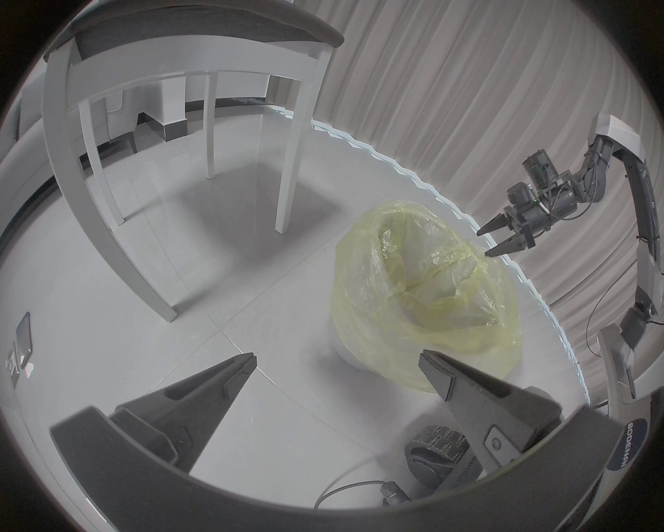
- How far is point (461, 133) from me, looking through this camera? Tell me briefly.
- About 33.6 inches.
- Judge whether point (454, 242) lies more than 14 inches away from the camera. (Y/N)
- N.
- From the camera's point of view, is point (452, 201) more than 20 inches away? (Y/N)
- Y.
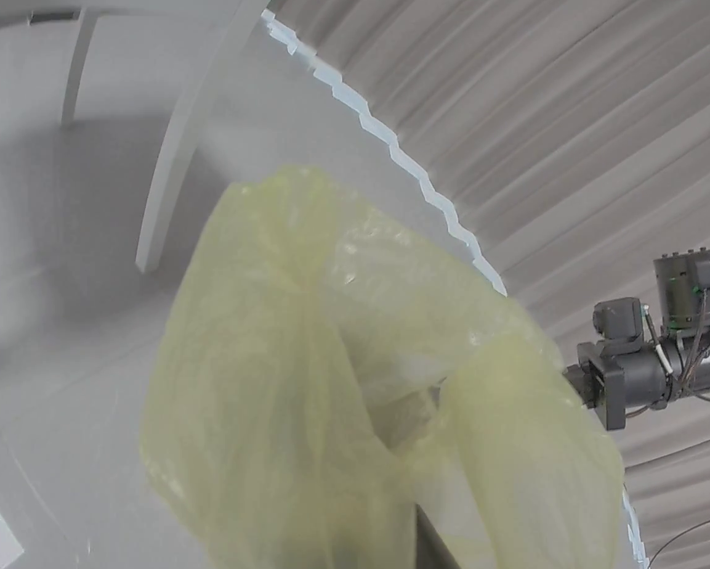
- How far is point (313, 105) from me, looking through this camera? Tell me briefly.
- About 45.4 inches.
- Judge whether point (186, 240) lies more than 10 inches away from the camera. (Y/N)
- Y.
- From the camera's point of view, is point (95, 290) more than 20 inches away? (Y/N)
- N.
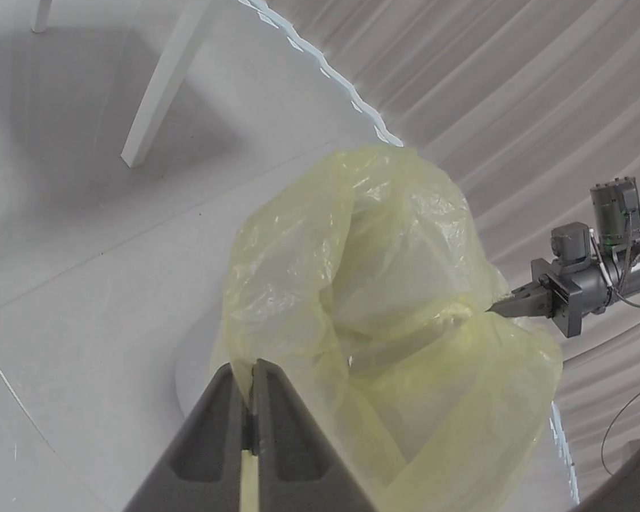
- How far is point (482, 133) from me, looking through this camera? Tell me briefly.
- About 46.4 inches.
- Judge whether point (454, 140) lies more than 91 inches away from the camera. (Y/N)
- N.
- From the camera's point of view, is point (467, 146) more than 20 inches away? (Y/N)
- Y.
